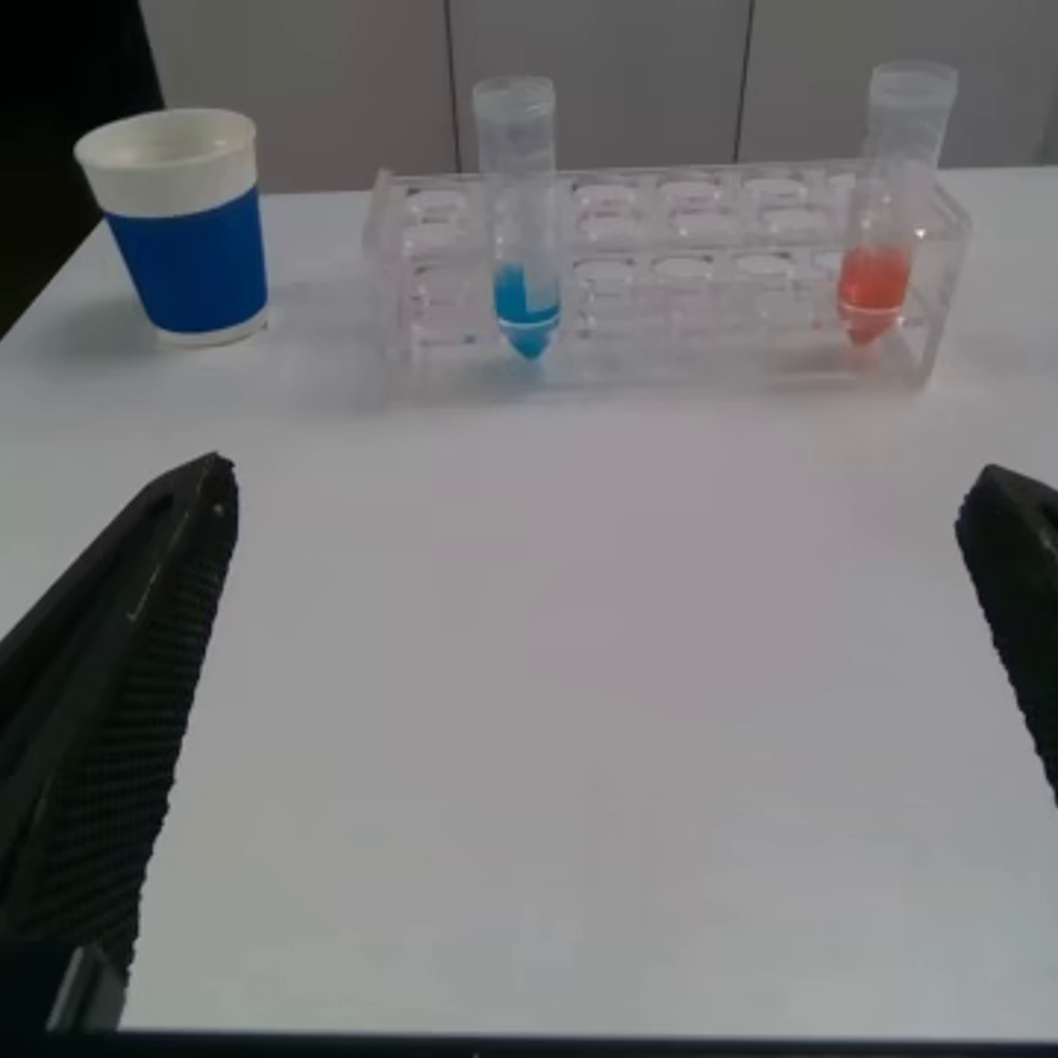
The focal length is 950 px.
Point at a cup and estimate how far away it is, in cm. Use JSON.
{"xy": [210, 274], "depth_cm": 43.9}
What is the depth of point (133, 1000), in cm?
23.0
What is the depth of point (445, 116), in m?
1.317
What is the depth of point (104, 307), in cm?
50.0
